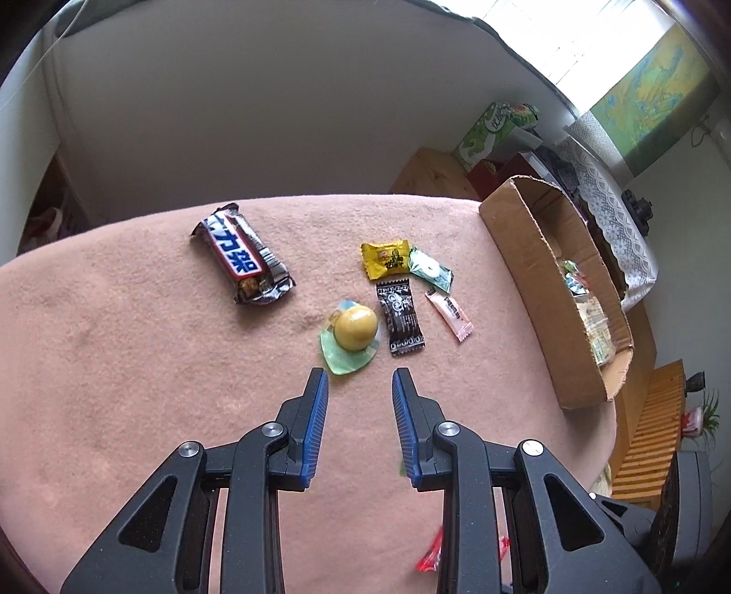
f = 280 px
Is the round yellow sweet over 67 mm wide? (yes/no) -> no
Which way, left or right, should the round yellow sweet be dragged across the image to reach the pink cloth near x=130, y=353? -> left
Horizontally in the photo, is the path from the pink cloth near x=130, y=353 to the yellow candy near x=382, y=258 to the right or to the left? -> right
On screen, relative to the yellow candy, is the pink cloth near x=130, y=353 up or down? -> down
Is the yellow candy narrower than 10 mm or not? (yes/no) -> no
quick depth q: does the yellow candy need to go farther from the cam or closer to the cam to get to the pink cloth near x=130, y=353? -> closer
